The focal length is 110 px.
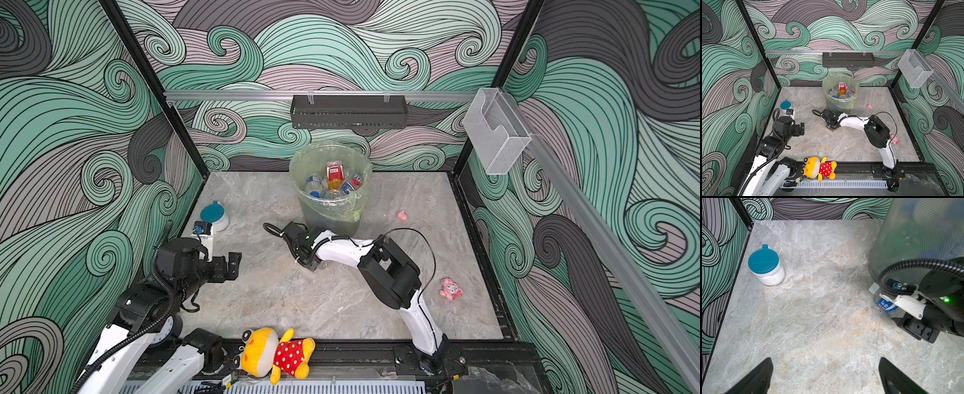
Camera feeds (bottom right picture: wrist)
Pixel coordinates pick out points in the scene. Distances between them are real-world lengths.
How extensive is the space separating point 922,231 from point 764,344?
0.44 meters

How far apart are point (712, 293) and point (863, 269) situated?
51.7 cm

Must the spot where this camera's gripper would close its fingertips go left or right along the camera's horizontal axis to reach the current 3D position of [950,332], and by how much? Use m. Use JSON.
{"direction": "right", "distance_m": 0.203}

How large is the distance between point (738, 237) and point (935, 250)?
0.67m

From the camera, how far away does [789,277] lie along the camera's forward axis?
15.10 inches

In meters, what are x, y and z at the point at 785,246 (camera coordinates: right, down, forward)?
(-0.194, -0.190, 0.443)

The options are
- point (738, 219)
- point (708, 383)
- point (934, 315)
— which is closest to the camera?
point (934, 315)

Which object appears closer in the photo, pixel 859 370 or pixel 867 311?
pixel 859 370

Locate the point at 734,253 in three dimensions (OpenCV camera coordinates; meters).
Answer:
(-0.404, -0.164, 0.428)

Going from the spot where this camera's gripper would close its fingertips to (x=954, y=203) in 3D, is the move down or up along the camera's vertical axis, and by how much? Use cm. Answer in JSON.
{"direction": "up", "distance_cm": 17.8}

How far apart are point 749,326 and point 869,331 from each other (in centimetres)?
35.4

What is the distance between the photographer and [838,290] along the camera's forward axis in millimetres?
379

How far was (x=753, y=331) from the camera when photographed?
11.82 inches

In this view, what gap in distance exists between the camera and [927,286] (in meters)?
0.17

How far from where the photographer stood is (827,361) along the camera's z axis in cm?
28.8

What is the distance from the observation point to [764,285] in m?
0.36

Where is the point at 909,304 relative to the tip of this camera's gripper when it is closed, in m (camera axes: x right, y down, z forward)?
(0.164, -0.036, 0.144)

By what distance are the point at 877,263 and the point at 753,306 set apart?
0.41 meters

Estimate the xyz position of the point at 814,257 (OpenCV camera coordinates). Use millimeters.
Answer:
(-73, -140, 431)

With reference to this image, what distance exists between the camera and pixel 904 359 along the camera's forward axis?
12.11 inches

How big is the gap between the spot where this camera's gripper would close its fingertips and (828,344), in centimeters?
22.5

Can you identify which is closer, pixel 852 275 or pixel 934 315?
pixel 934 315

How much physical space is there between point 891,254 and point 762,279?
37.3cm

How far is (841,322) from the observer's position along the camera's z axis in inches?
13.16

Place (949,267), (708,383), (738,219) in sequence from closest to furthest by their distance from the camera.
(949,267) < (708,383) < (738,219)

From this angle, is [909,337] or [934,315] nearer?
[934,315]

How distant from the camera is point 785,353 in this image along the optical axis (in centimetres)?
28.6
